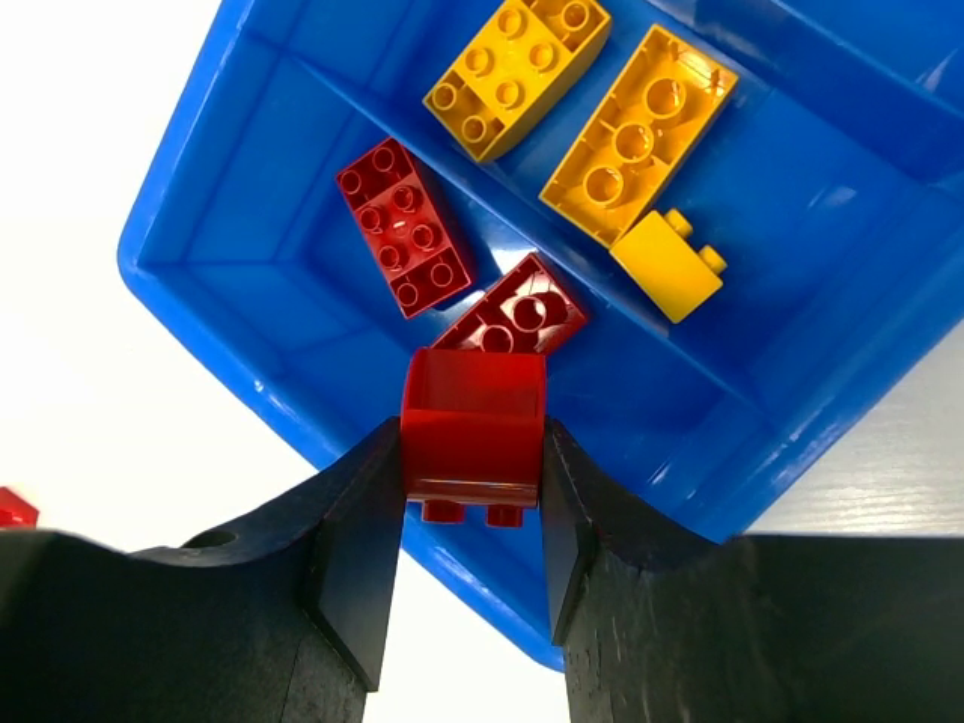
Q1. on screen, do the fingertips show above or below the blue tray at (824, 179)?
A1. below

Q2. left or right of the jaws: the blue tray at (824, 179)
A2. right

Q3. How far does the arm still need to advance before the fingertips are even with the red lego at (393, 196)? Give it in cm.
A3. 10.7

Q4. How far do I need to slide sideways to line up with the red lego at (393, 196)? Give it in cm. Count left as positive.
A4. 3.3

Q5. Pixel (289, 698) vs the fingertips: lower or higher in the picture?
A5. lower

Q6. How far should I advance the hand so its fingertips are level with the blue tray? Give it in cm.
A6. 8.9

